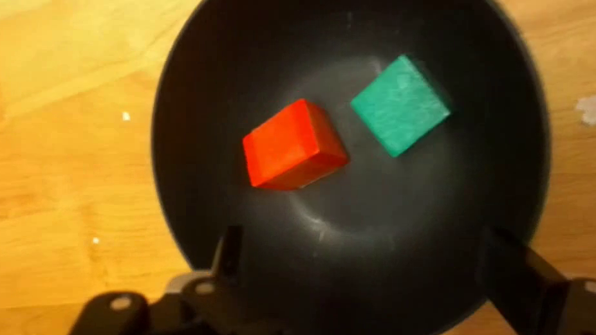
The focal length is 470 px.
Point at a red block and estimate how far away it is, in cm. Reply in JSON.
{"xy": [292, 147], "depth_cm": 22.8}
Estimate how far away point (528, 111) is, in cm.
17.0
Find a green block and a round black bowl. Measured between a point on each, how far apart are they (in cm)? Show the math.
Green block: at (401, 105), depth ≈ 22.1 cm
Round black bowl: at (376, 200), depth ≈ 25.4 cm
Gap across the image ≈ 4.4 cm
Depth gap = 25.4 - 22.1 = 3.3 cm
Total distance = sqrt(gap across the image^2 + depth gap^2) = sqrt(4.4^2 + 3.3^2) = 5.5 cm
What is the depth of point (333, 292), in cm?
25.3
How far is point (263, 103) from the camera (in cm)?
26.1
